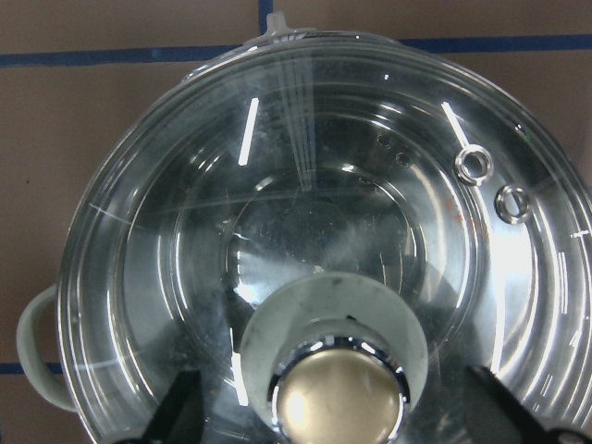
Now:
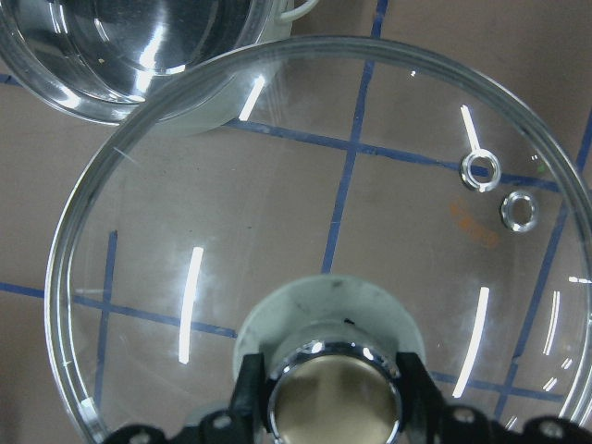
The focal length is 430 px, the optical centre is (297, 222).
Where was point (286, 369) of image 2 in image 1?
moved
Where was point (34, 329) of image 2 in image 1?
out of view
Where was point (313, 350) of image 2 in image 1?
moved
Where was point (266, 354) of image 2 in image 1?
moved
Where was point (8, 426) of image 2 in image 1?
out of view
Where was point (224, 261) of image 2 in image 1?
out of view
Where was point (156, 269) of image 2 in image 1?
out of view
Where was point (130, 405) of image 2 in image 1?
out of view
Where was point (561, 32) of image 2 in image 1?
out of view
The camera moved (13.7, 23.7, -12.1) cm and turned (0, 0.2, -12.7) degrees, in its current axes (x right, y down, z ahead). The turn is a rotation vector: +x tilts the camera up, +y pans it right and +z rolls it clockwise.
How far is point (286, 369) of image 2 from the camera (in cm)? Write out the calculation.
Match in image 1: it moved, so can't triangulate
Estimated depth ≈ 12.9 cm
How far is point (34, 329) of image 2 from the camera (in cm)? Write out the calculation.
Match in image 1: out of view, so can't triangulate
Estimated depth ≈ 51.5 cm
